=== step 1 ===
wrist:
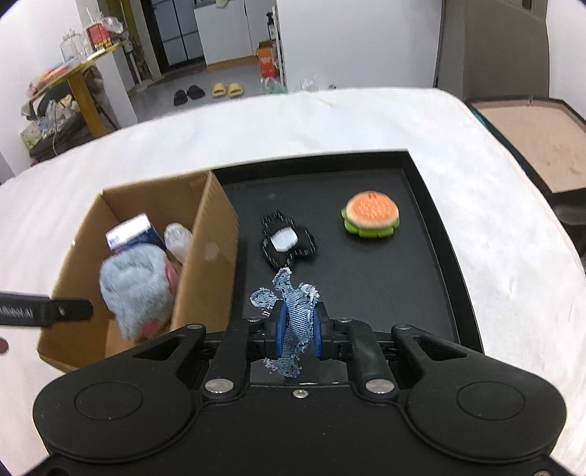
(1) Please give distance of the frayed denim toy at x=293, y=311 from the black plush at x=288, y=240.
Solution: 16 cm
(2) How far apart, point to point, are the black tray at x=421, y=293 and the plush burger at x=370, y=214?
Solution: 10 cm
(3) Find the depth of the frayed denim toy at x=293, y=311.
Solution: 13 cm
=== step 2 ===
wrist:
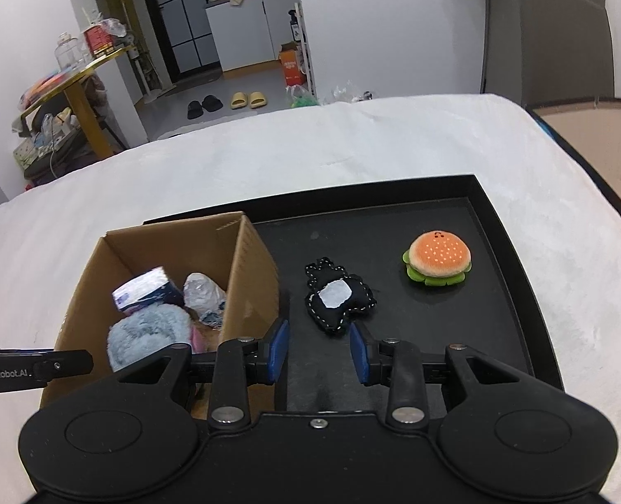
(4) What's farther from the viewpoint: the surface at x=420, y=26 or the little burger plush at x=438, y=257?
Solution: the surface at x=420, y=26
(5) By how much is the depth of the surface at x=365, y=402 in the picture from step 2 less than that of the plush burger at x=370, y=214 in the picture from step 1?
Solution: 7 cm
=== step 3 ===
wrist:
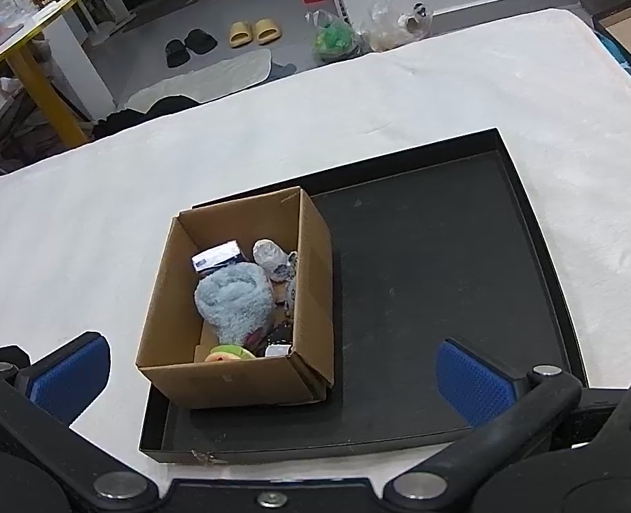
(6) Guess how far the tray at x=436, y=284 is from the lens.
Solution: 51 cm
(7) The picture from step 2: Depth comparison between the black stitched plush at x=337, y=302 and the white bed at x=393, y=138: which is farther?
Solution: the white bed
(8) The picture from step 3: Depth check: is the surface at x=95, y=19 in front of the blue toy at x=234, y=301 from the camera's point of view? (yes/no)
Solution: no
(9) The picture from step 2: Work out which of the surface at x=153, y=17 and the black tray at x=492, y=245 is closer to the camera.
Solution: the black tray at x=492, y=245
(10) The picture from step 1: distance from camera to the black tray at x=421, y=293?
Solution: 25 cm
